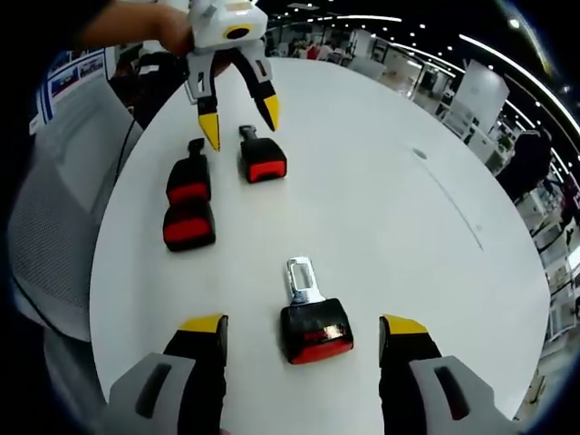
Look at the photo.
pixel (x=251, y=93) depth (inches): 7.9
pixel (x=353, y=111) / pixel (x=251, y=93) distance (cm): 35.0
